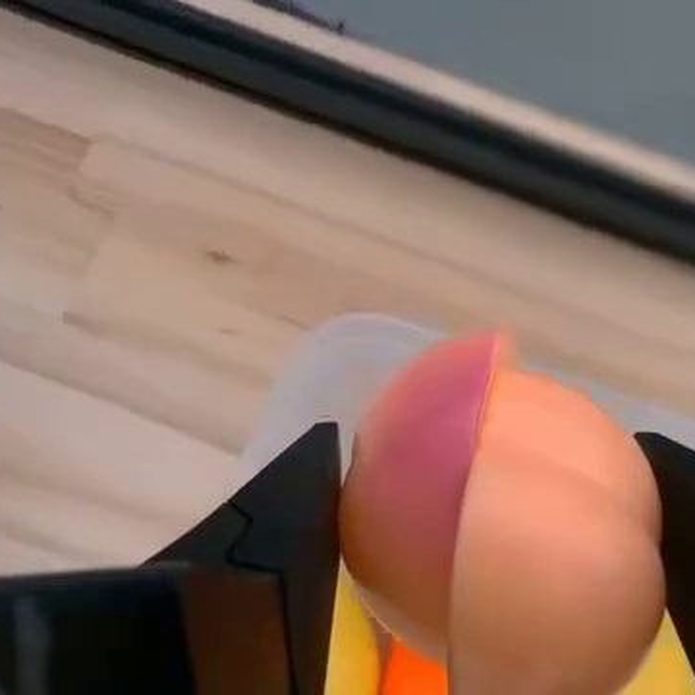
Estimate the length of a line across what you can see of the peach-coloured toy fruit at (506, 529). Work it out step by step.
Actual size: about 5.2 cm
Edges: (374, 402), (641, 659)
Size in pixels = sqrt((641 - 374)^2 + (659 - 402)^2) = 371 px
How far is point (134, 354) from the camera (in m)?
0.236
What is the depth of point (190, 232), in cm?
24.5
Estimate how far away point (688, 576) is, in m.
0.094
